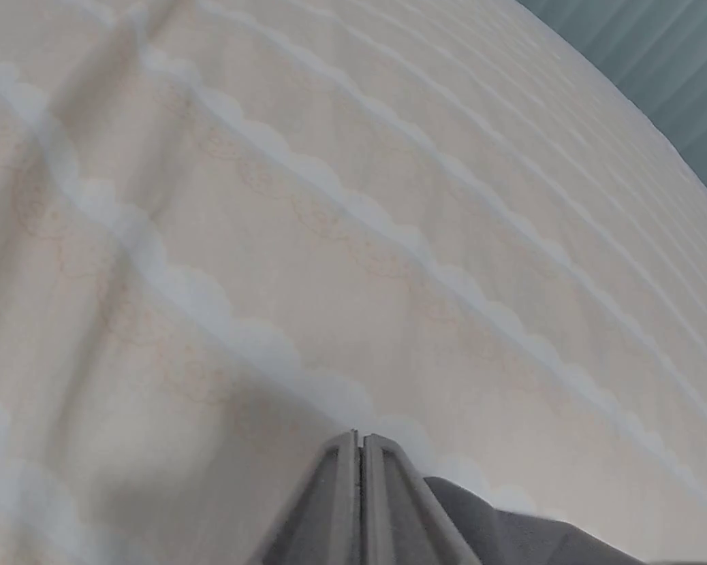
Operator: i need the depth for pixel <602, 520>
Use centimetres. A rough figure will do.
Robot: 13
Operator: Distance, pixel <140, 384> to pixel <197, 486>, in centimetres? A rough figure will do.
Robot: 3
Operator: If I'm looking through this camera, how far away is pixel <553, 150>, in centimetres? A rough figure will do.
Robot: 29
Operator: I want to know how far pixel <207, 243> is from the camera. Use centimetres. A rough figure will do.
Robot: 12
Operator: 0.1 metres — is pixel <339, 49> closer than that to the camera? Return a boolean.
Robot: False
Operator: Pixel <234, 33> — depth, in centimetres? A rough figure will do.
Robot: 18
